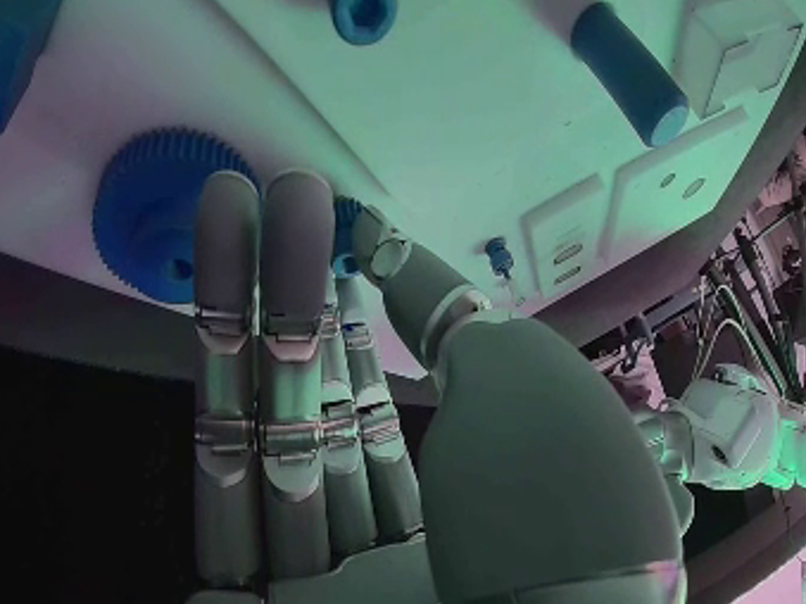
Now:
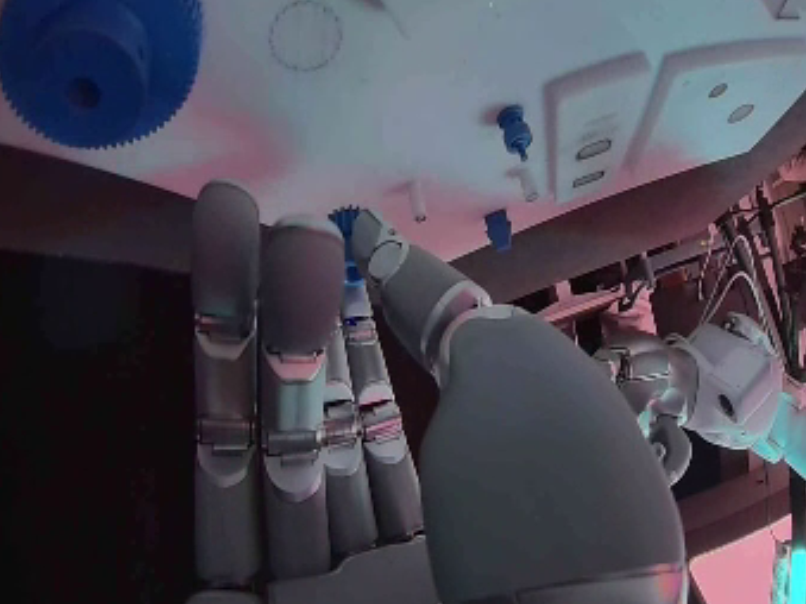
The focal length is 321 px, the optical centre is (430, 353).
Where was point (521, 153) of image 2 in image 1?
[506, 274]
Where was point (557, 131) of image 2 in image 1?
[534, 248]
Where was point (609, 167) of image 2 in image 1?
[584, 262]
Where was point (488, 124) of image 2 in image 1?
[478, 254]
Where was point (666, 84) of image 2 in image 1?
[621, 190]
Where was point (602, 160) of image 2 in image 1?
[577, 259]
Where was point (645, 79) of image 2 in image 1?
[601, 193]
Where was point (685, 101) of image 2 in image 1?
[640, 196]
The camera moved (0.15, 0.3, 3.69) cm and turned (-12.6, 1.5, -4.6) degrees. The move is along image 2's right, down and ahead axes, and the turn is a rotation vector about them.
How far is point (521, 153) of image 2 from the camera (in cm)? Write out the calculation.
Match in image 1: (506, 274)
Lens distortion: too large to triangulate
Depth by eye: about 13.8 cm
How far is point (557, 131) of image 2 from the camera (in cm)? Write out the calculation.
Match in image 1: (534, 248)
Lens distortion: too large to triangulate
Depth by eye: about 14.6 cm
